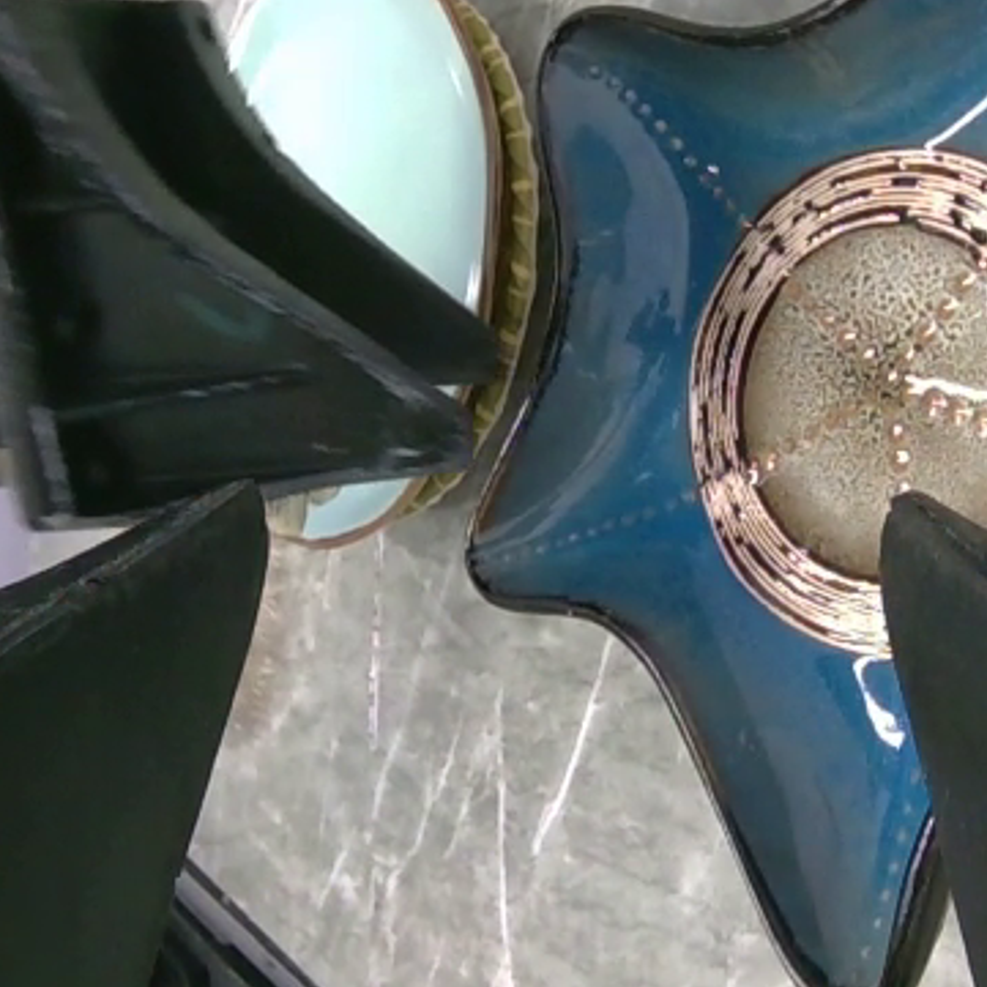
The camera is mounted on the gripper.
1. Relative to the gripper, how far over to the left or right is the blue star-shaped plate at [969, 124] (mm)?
Maybe 76 mm to the right.
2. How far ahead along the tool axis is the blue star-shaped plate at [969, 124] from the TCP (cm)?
9 cm forward.
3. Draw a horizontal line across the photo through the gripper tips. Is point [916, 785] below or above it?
Point [916, 785] appears below the gripper tips in the photo.
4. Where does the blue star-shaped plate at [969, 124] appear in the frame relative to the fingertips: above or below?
The blue star-shaped plate at [969, 124] appears above the fingertips in the frame.
